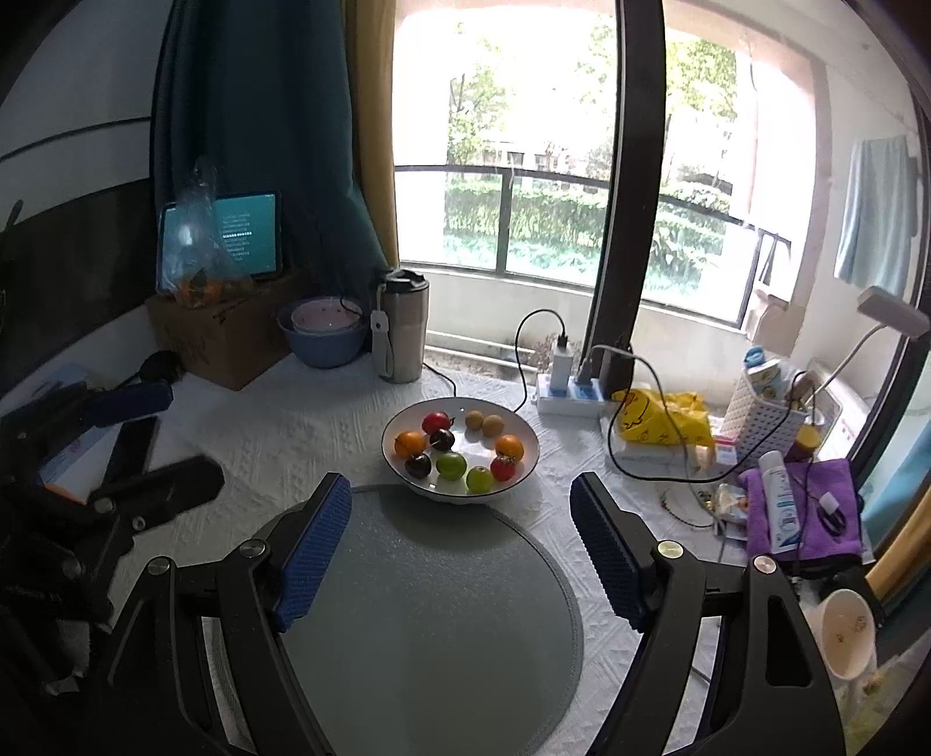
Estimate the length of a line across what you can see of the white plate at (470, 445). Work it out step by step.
Physical size ≈ 17.4 cm
Edge pixels: (383, 450), (539, 450)
Size in pixels = 539 - 383 = 156 px
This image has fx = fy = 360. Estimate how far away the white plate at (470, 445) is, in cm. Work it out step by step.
Depth = focal length * physical size / size in pixels = 360 * 17.4 / 156 = 40.2 cm
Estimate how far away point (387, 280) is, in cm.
47.0
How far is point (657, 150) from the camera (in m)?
0.384
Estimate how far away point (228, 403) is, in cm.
46.1
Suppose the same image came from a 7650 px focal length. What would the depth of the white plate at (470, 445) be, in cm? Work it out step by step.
Depth = focal length * physical size / size in pixels = 7650 * 17.4 / 156 = 853.3 cm
